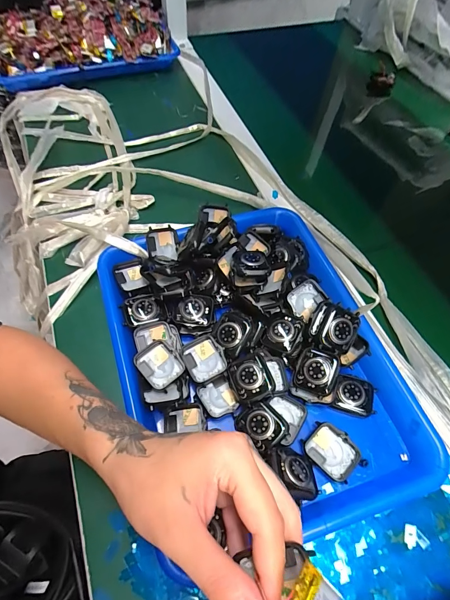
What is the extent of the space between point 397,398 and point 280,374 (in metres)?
0.108

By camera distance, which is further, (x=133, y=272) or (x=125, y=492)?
(x=133, y=272)

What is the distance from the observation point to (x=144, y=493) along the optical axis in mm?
169

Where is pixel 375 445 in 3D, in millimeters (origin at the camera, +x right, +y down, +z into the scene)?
(137, 135, 290)

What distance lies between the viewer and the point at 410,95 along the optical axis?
0.699m

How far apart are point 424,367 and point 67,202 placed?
471mm

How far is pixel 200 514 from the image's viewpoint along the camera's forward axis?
0.165 m

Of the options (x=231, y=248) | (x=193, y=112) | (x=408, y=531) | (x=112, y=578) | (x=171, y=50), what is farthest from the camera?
(x=171, y=50)

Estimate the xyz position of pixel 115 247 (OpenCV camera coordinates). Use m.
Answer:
(-0.126, -0.058, 0.376)

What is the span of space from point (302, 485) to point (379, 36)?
2.789 ft

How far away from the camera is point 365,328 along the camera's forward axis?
1.065 feet

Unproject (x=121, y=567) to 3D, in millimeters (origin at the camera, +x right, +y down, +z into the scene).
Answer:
(-82, 212, 234)

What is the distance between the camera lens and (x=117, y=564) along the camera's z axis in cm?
23.5

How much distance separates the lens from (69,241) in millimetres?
405

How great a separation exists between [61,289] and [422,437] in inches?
15.52

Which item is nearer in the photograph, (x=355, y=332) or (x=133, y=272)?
(x=355, y=332)

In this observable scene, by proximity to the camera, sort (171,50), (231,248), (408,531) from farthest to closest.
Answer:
(171,50) → (231,248) → (408,531)

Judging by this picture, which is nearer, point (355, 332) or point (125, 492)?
point (125, 492)

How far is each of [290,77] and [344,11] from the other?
17.4cm

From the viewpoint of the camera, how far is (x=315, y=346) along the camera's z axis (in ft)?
1.035

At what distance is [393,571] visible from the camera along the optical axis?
0.241 metres

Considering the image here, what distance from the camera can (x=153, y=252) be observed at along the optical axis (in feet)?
1.234

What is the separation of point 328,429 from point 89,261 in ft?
1.013
